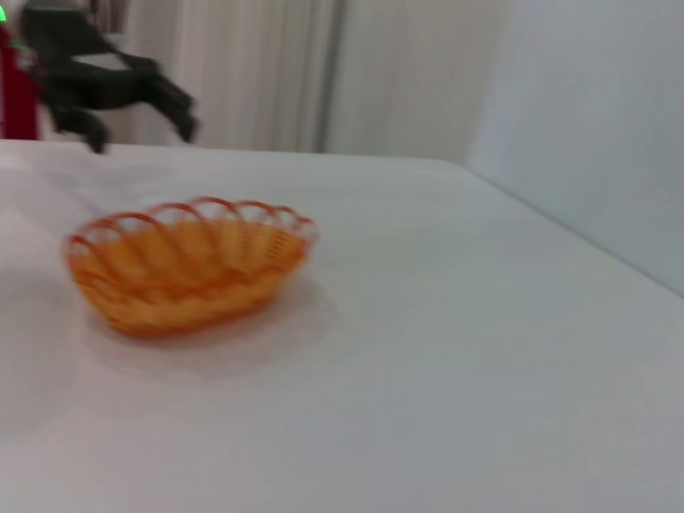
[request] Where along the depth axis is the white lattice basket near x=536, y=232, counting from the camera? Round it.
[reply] No white lattice basket in view, so I can't say.
[request] Compare the depth of the basket near x=188, y=268 and pixel x=197, y=77. Which is farther?
[reply] pixel x=197, y=77
